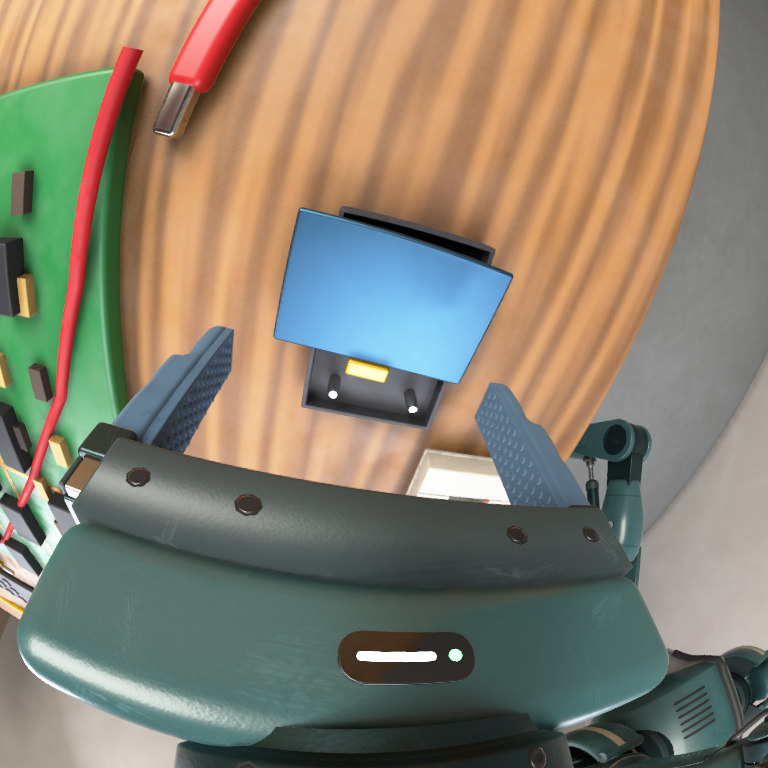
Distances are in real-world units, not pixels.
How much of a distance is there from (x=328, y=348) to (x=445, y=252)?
0.09 metres

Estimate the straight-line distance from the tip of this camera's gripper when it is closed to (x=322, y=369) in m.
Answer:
0.09

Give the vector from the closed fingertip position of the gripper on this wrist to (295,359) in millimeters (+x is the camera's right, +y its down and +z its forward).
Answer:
(-51, -13, 90)

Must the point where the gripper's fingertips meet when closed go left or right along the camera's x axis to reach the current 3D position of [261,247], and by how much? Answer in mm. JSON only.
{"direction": "left", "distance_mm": 65}

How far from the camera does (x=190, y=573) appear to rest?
4.1 cm

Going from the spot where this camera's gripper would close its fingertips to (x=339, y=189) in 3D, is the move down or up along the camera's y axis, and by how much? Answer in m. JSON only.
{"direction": "up", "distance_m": 0.108}

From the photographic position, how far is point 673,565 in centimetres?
147.2

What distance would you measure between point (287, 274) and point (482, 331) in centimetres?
11.5

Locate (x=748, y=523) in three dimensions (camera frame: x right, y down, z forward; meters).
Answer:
(1.829, 0.700, 1.078)

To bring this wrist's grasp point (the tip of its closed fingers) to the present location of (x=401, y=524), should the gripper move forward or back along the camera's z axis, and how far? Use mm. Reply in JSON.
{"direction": "back", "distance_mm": 91}

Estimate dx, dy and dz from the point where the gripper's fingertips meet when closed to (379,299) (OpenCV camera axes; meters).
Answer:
(0.007, -0.042, 0.042)

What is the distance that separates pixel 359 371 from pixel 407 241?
0.08 m

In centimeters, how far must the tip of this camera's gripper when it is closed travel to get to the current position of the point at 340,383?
8.8

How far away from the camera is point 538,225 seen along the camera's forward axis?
20.3cm

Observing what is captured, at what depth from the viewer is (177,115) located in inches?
5.56

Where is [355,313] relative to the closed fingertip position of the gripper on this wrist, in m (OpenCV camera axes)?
(-0.007, -0.036, 0.047)

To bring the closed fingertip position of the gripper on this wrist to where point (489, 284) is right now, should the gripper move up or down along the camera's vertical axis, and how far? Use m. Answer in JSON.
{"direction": "up", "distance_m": 0.051}

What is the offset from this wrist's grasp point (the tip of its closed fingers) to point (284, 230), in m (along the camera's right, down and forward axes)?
(-0.050, -0.088, 0.046)

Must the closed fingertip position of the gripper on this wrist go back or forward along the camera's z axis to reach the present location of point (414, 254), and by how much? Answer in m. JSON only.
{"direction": "forward", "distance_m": 0.027}

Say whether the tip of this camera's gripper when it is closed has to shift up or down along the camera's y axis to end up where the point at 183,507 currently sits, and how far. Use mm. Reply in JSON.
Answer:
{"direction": "down", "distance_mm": 23}
